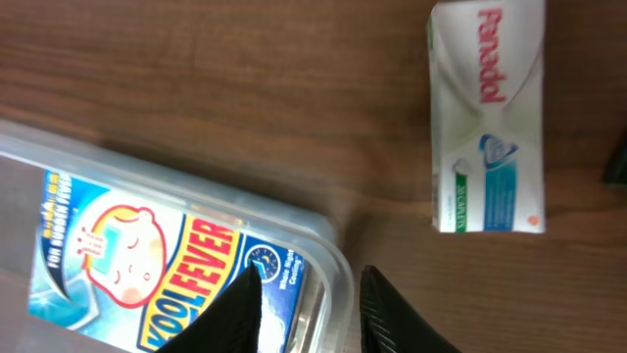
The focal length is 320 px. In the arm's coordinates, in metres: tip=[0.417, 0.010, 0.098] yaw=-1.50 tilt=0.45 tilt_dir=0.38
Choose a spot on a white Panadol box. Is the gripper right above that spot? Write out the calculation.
White Panadol box: pixel (486, 33)
Spot straight below the gripper: (336, 230)
Error right in the image ~ 0.078 m
Error up in the image ~ 0.107 m
Image right, in the arm's axes = (cos(yaw), sin(yaw)) = (cos(-1.50), sin(-1.50)) = (0.071, -0.997)
Image up, in the arm's axes = (-sin(yaw), cos(yaw)) = (0.997, 0.071)
Move = error right * image right + error up * image up = 0.078 * (0.071, -0.997) + 0.107 * (0.997, 0.071) = (0.112, -0.070) m
Goal = tip + move = (0.417, 0.010) + (0.112, -0.070) = (0.529, -0.060) m
Distance to move = sqrt(0.112**2 + (-0.070)**2) = 0.132 m
Lined up (within 0.02 m)? 0.132 >= 0.02, so no
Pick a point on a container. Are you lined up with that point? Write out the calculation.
Container: pixel (44, 157)
Spot straight below the gripper: (336, 230)
Error right in the image ~ -0.224 m
Error up in the image ~ 0.047 m
Image right, in the arm's axes = (cos(yaw), sin(yaw)) = (cos(-1.50), sin(-1.50)) = (0.071, -0.997)
Image up, in the arm's axes = (-sin(yaw), cos(yaw)) = (0.997, 0.071)
Move = error right * image right + error up * image up = -0.224 * (0.071, -0.997) + 0.047 * (0.997, 0.071) = (0.031, 0.227) m
Goal = tip + move = (0.417, 0.010) + (0.031, 0.227) = (0.448, 0.237) m
Distance to move = sqrt(0.031**2 + 0.227**2) = 0.229 m
Lined up (within 0.02 m)? 0.229 >= 0.02, so no
